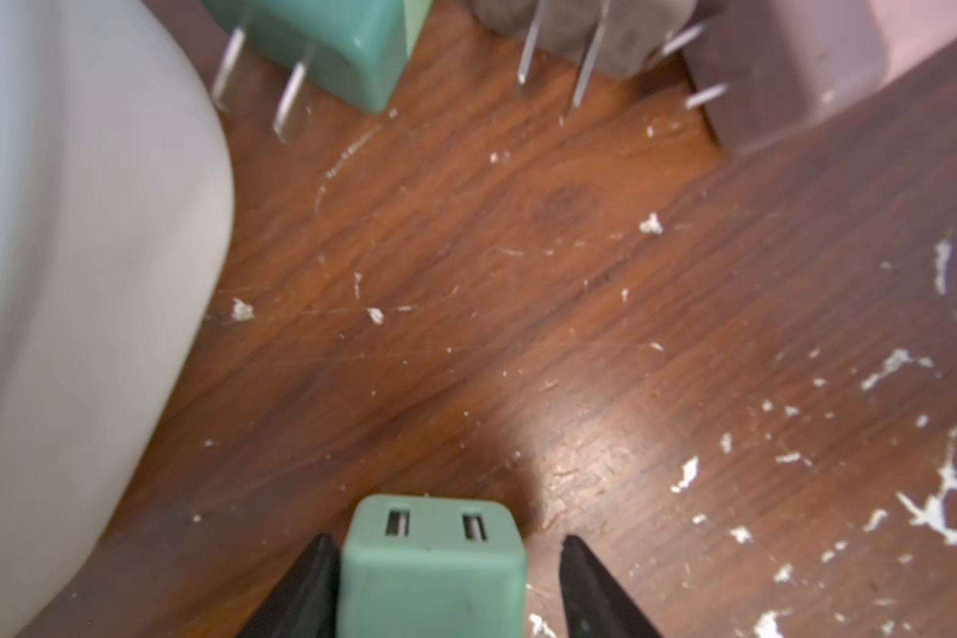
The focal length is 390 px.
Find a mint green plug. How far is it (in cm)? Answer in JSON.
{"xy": [432, 572], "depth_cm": 7.6}
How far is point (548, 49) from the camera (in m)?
0.09
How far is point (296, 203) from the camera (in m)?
0.09
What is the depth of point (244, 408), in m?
0.10
